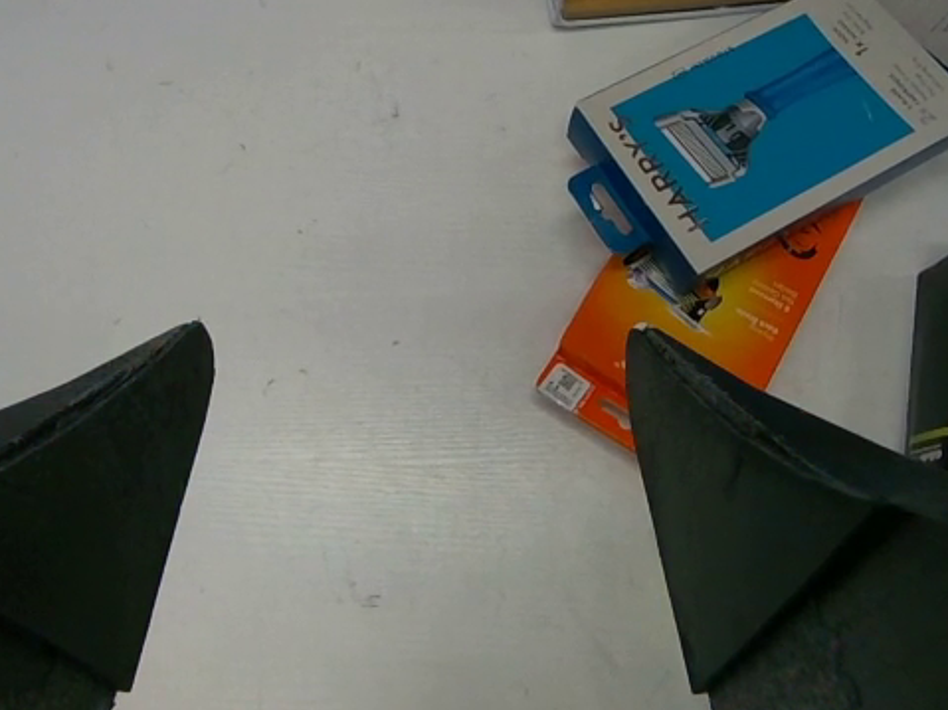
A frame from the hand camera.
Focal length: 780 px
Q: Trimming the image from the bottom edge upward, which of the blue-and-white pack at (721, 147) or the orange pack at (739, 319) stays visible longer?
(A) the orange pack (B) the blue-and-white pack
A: (B)
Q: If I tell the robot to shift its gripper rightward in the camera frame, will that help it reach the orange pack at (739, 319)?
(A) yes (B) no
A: (A)
